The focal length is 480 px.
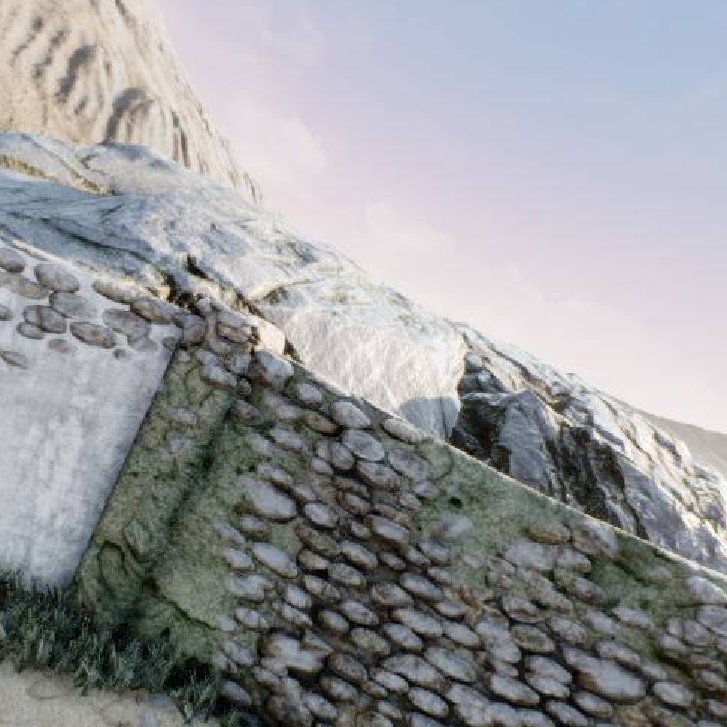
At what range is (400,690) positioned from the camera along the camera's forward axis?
12.9ft

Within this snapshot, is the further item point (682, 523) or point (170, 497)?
point (682, 523)

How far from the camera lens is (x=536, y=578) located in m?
3.92

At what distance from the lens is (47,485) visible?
415 centimetres

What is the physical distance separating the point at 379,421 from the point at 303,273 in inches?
150

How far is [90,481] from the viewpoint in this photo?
420 cm

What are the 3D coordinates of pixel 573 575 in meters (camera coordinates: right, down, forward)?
(1.75, 1.77, 3.91)

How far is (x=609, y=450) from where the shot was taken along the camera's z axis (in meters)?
7.19

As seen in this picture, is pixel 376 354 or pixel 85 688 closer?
pixel 85 688

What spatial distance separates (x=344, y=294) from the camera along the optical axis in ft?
24.3

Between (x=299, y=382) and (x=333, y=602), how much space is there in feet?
6.33

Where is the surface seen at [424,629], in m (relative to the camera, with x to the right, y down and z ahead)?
(0.52, 2.28, 3.94)

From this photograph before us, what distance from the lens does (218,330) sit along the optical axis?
162 inches

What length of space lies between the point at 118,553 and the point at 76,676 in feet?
3.19

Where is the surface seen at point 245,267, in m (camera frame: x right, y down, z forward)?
(-1.52, -1.21, 6.20)

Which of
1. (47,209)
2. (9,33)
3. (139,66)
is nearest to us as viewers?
(47,209)

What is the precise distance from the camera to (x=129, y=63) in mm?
34725

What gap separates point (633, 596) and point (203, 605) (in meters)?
3.66

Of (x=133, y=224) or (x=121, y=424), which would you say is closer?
(x=121, y=424)

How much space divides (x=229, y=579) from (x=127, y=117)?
33391mm

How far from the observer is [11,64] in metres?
25.2

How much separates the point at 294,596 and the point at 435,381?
441cm

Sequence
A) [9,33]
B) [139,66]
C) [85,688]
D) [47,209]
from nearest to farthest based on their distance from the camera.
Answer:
[85,688] < [47,209] < [9,33] < [139,66]
